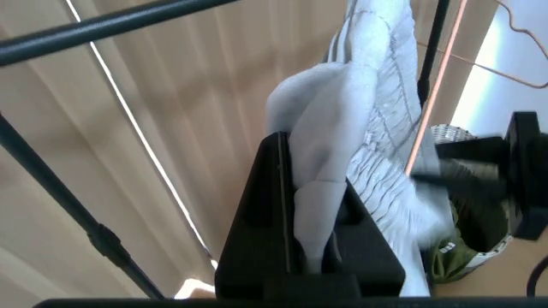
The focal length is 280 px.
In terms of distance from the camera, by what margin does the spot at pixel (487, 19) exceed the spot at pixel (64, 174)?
About 16.2 in.
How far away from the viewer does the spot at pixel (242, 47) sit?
The camera is 24.6 in from the spot at pixel (242, 47).
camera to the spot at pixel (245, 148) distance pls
Maybe 31.7 in.
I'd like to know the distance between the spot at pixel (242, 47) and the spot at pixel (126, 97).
Just about 10.7 in.
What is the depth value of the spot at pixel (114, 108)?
Roughly 22.0 in.
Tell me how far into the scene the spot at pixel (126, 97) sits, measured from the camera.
The depth is 22.3 in.
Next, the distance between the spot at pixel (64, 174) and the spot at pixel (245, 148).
Best guess: 17.2 in.
